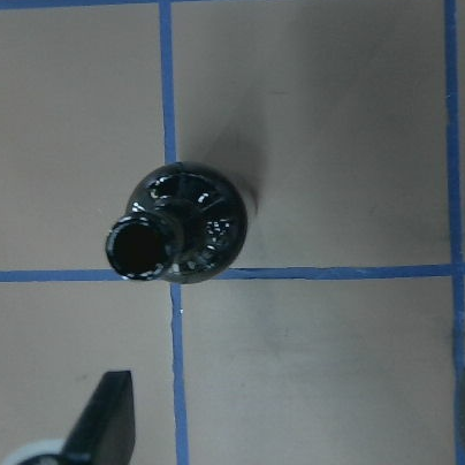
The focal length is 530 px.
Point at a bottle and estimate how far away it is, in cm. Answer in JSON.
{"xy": [182, 228], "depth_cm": 24.5}
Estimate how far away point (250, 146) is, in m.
0.460
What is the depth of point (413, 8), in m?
0.448
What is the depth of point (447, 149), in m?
0.451
